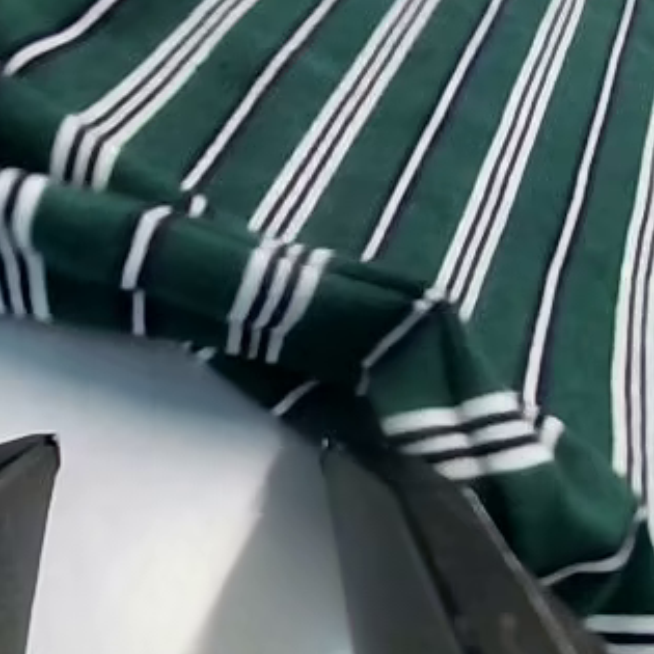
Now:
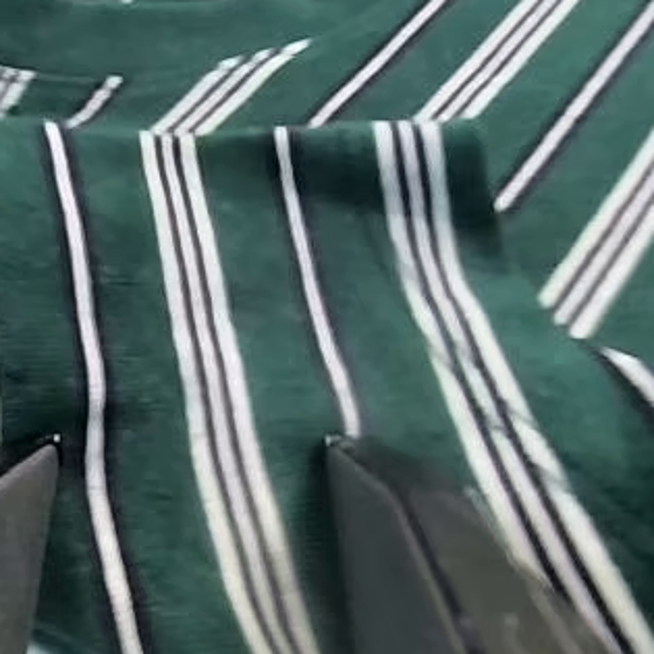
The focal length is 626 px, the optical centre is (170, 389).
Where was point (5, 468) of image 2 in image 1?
on the gripper
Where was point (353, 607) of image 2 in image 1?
on the gripper
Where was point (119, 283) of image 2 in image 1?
moved
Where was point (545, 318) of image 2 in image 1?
moved
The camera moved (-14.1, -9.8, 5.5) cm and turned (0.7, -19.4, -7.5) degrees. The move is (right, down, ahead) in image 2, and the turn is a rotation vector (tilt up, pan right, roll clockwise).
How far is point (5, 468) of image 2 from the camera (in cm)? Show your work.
Match in image 1: it moves with the camera, so can't triangulate
Estimated depth ≈ 8.0 cm
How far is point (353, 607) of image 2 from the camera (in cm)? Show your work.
Match in image 1: it moves with the camera, so can't triangulate
Estimated depth ≈ 8.2 cm
